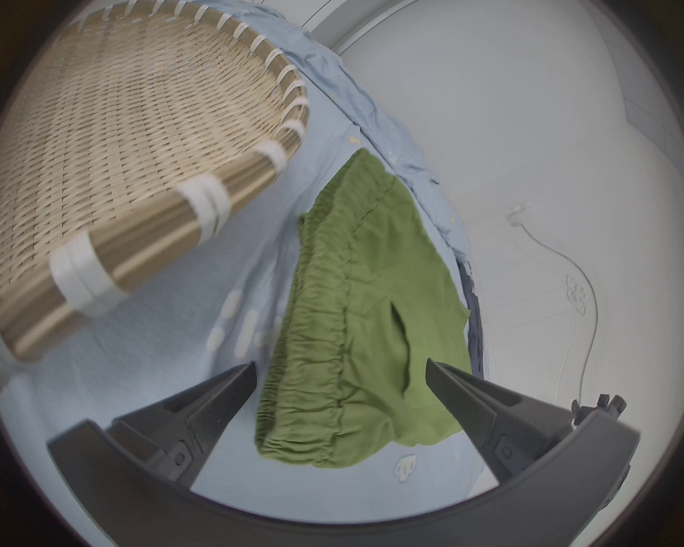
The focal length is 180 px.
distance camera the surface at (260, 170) 49 mm
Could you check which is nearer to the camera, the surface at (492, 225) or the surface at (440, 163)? the surface at (492, 225)
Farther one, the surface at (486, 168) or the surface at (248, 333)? the surface at (486, 168)
